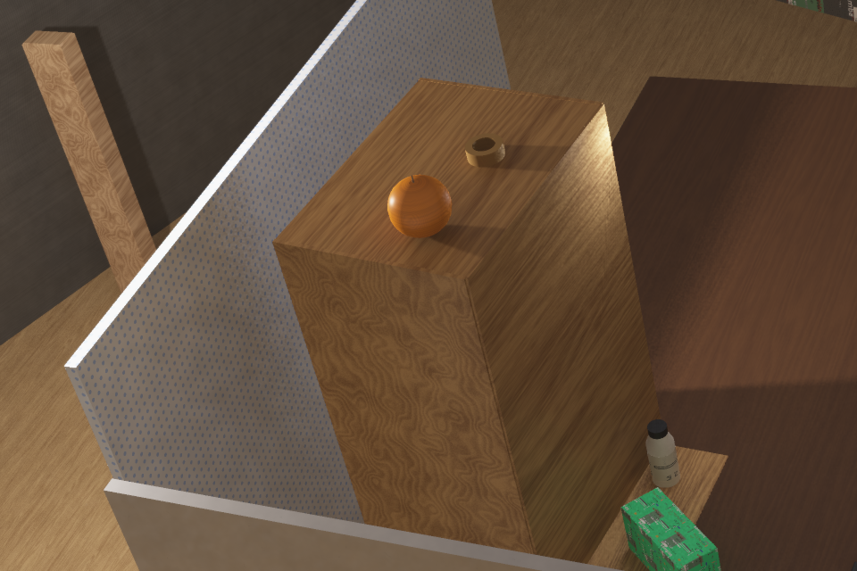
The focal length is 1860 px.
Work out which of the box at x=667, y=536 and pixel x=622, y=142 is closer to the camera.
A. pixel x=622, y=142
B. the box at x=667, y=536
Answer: B
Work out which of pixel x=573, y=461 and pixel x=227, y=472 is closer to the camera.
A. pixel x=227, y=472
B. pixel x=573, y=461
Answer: B
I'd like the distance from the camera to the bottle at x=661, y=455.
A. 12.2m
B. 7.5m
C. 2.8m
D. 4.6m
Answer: C
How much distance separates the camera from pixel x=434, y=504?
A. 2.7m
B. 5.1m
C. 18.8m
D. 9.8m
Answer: A
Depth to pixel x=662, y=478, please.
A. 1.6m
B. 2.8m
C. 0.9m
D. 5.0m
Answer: B
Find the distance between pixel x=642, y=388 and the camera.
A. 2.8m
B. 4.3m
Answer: A
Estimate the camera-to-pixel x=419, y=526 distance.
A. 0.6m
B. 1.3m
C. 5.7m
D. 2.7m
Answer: D
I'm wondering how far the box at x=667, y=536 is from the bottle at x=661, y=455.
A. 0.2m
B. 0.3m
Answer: A
